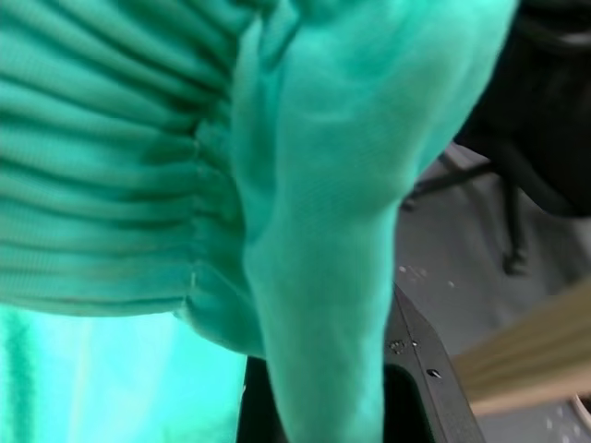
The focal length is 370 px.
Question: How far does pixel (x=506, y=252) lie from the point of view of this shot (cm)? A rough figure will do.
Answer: The range from the camera to pixel (x=506, y=252) is 100 cm.

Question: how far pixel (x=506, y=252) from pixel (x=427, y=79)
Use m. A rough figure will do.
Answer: The distance of pixel (x=506, y=252) from pixel (x=427, y=79) is about 1.09 m.

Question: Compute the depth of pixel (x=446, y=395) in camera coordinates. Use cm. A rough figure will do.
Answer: The estimated depth of pixel (x=446, y=395) from the camera is 6 cm.

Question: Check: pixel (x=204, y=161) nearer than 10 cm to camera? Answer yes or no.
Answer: yes

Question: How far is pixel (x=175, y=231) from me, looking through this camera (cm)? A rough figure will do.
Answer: Along the camera's viewing axis, pixel (x=175, y=231) is 8 cm out.

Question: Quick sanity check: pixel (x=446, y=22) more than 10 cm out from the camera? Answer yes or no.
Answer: no

